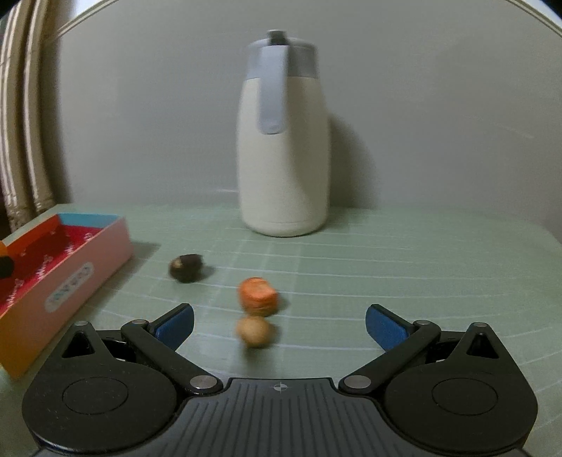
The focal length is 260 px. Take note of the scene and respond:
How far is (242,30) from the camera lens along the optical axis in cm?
35.9

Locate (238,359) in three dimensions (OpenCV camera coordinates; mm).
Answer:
(-30, 88, 185)

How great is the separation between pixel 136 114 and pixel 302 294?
20.32 inches

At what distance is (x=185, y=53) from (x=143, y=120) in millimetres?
170

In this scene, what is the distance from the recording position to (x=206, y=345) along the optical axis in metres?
0.20

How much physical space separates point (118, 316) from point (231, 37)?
0.48 metres

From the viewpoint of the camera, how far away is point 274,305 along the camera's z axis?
0.742ft

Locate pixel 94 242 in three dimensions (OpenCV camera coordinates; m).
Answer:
(-0.205, -0.001, 0.241)

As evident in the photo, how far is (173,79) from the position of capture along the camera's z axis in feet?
1.38

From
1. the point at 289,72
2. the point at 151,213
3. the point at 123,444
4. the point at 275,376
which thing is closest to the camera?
the point at 123,444

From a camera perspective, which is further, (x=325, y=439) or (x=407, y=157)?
(x=407, y=157)

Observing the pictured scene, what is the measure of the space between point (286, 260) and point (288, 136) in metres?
0.15

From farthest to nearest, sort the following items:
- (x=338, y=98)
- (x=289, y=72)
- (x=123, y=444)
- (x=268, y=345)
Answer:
(x=338, y=98) > (x=289, y=72) > (x=268, y=345) > (x=123, y=444)

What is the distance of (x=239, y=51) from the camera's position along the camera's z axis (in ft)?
1.25

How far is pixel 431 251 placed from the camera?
314 mm

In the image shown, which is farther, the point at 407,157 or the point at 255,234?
the point at 407,157

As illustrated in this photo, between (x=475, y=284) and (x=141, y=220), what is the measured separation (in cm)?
52.4

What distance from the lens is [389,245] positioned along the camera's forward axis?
331 millimetres

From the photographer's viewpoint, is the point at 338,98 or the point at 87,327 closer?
the point at 87,327

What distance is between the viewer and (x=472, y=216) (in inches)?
16.67

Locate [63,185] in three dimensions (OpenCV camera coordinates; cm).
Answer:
(-65.2, -17.6, 58.6)

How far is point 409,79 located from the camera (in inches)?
13.76

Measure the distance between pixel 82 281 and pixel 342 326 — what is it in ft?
0.88
